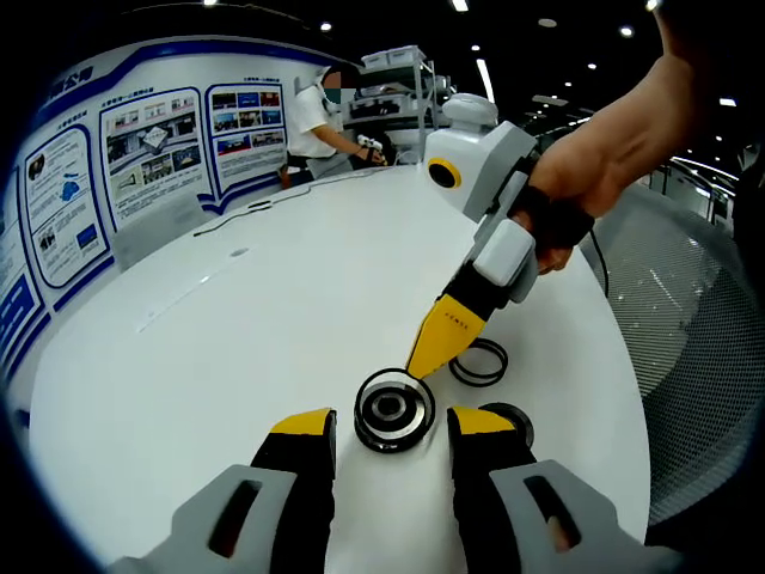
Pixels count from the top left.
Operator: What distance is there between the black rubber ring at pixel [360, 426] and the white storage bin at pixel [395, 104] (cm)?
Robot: Somewhere around 266.5cm.
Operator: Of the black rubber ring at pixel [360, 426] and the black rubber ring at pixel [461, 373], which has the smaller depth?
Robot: The nearer one is the black rubber ring at pixel [360, 426].
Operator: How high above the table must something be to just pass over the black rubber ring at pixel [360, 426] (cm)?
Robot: It reaches 1.9cm.
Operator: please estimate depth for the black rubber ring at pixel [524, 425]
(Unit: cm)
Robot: The camera is 11.3cm from the black rubber ring at pixel [524, 425].
